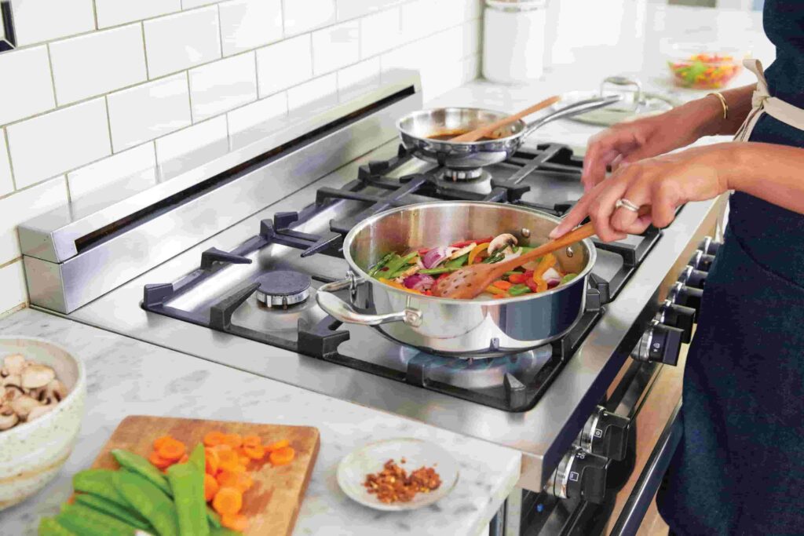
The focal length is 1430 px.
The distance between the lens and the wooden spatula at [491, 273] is 159.5 cm.
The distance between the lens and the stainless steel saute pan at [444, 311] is 148.8 cm.
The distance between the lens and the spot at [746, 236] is 170.0 cm.
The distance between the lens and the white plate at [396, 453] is 137.6 cm.
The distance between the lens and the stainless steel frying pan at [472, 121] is 218.0 cm.
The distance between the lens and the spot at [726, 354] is 175.0 cm.
